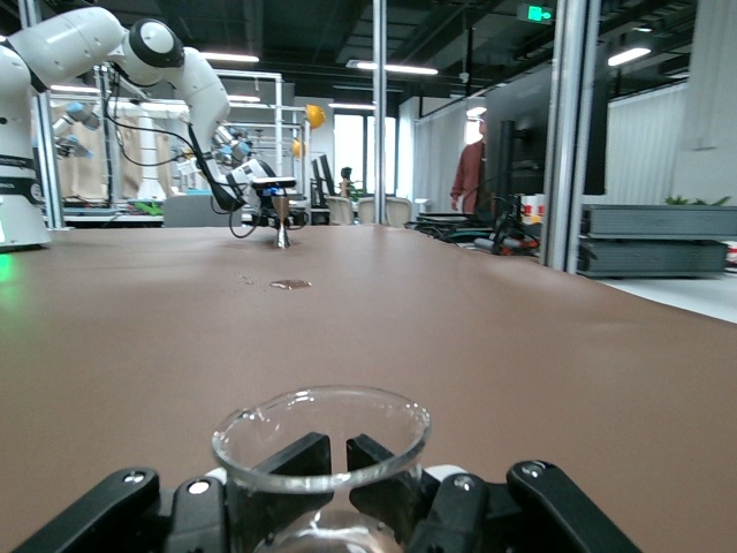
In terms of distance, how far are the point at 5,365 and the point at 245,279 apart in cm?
35.5

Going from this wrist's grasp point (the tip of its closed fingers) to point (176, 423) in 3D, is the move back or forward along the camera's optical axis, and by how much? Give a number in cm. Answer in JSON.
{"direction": "forward", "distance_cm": 7.6}

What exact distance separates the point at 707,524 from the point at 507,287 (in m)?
0.455

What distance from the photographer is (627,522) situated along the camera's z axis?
0.170 meters

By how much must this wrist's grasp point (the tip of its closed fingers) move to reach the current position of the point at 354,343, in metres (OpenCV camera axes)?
(-0.004, -0.004, 0.213)

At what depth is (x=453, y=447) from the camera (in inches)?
8.69

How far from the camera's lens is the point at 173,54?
1.056 m

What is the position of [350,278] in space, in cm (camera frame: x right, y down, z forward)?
(-3.1, 0.0, 67.7)

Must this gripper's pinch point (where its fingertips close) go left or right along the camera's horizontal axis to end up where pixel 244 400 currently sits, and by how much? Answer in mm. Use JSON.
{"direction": "left", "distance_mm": 66}

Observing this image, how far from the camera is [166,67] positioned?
1070 millimetres

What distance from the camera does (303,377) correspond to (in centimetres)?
30.3

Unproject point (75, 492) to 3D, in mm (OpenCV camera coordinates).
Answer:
(-123, 89, 184)

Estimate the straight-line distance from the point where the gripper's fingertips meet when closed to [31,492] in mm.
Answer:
135

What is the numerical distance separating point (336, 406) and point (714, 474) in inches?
7.23

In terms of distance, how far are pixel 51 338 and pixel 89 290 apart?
0.693ft

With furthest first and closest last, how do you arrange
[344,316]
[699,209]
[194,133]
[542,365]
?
1. [194,133]
2. [699,209]
3. [344,316]
4. [542,365]

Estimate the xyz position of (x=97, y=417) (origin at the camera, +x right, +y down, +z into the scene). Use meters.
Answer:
(-0.152, 0.077, 0.245)

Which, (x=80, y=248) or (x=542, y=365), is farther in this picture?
(x=80, y=248)

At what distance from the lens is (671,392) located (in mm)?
284

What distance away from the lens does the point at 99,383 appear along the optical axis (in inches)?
11.40

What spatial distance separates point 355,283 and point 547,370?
1.138 feet

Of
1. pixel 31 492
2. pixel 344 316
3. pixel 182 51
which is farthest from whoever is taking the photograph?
pixel 182 51

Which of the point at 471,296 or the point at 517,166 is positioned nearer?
the point at 471,296

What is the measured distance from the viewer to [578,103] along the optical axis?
2.024ft

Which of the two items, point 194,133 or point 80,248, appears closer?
point 80,248

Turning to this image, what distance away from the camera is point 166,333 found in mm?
397

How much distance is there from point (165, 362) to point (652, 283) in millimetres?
699
